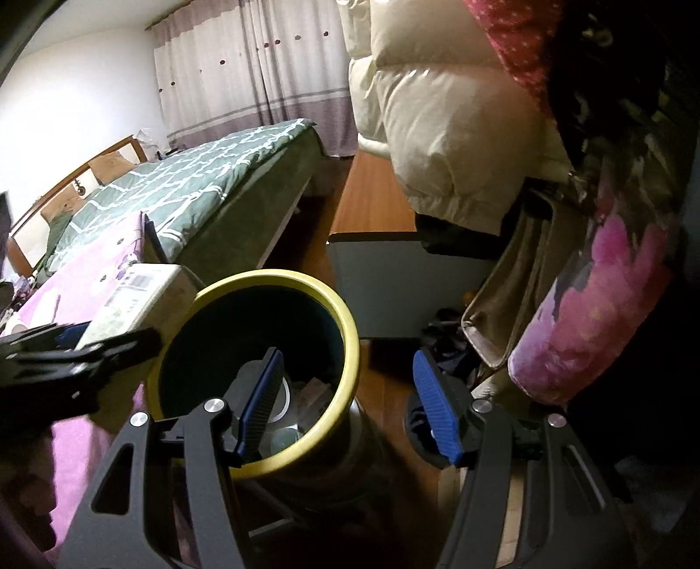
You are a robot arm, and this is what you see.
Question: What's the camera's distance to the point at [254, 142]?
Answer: about 144.1cm

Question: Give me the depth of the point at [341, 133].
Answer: about 244.6cm

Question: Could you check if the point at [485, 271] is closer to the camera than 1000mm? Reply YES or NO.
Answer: YES

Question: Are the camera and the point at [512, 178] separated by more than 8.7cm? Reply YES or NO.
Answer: YES

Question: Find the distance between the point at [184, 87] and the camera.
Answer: about 208.4cm

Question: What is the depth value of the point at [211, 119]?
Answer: about 240.6cm

